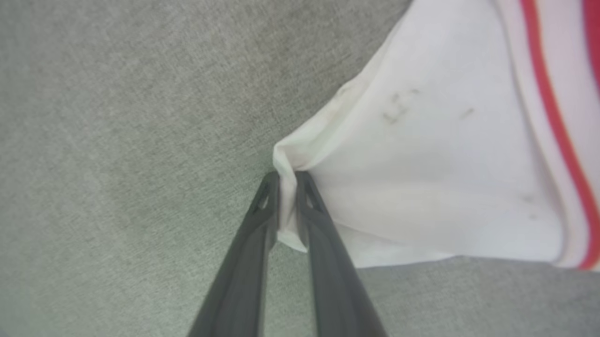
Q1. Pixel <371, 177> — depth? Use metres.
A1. Along the camera's viewing axis, pixel <371, 177> is 0.092 metres out.

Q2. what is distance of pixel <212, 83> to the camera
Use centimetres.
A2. Along the camera's viewing axis, pixel <212, 83> is 9.5 centimetres out.

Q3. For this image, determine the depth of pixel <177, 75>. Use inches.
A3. From where the picture was taken, pixel <177, 75> is about 3.8 inches away.

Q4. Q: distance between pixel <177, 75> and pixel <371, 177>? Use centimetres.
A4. From pixel <177, 75> to pixel <371, 177> it is 9.1 centimetres.

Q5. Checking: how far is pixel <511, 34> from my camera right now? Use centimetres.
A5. The distance between the lens and pixel <511, 34> is 7.4 centimetres.

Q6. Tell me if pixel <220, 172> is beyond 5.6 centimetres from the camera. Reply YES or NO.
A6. YES

